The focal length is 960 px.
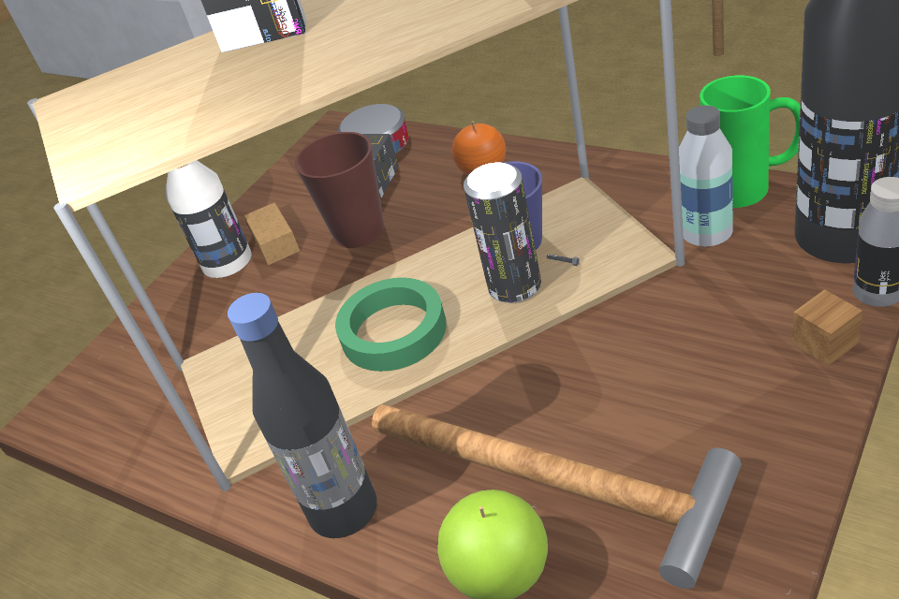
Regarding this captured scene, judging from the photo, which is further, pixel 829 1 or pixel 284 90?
pixel 829 1

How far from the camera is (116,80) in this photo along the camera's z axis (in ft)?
2.511

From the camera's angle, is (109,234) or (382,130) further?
(382,130)

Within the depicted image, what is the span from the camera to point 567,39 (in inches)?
37.31

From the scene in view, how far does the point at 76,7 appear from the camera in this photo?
9.801 ft

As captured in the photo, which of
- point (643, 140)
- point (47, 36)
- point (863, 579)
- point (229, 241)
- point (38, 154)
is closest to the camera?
point (229, 241)

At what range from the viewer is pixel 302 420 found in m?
0.690

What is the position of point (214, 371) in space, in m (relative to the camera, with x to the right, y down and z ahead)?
(-0.231, 0.071, 0.948)

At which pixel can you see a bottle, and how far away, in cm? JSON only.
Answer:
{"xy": [207, 220], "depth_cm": 102.2}

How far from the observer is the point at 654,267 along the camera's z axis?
3.050ft

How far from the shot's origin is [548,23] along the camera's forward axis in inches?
112.32

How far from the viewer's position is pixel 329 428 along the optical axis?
27.93 inches

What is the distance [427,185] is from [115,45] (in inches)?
88.67

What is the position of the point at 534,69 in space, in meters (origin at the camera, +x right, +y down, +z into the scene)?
(0.235, -0.638, 2.672)

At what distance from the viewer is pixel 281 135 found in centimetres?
268.9

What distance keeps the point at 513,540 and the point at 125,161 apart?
0.376 metres

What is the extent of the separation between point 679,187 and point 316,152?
1.305 ft

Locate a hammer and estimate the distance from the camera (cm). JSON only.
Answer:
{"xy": [591, 483], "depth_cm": 74.2}

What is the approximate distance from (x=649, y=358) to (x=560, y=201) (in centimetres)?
24.7
